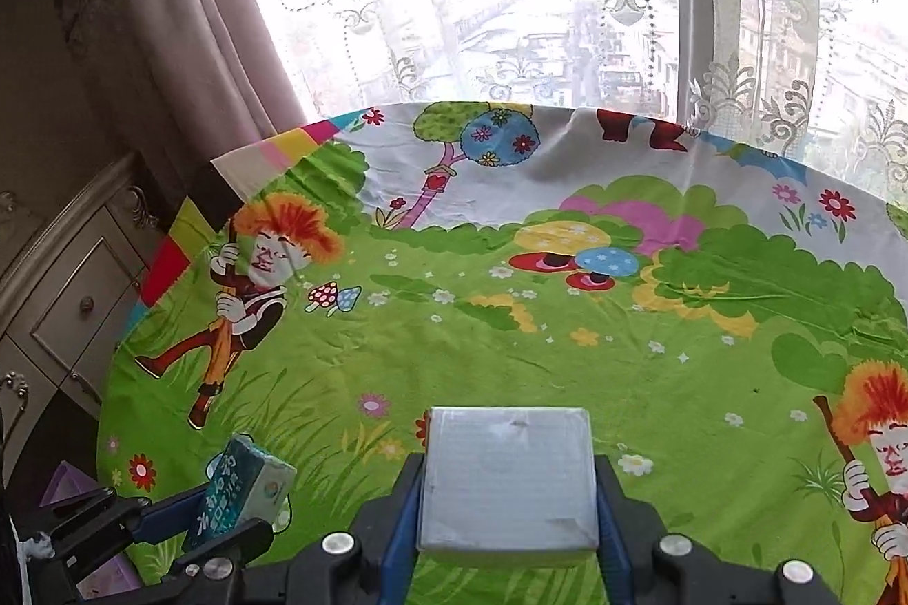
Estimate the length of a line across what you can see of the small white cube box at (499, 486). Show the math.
Real size ≈ 4.2 cm
Endpoints: (424, 486), (595, 487)
Apparent size = √((595 − 424)² + (487 − 486)²) = 171 px
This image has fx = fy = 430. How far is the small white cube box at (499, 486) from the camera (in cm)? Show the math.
Distance = focal length × real size ÷ apparent size = 430 × 4.2 ÷ 171 = 10.6 cm
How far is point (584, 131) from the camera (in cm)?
42.3
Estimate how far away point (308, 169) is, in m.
0.43
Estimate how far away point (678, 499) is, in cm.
22.5
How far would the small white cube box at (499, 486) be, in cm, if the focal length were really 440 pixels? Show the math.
Distance = focal length × real size ÷ apparent size = 440 × 4.2 ÷ 171 = 10.8 cm
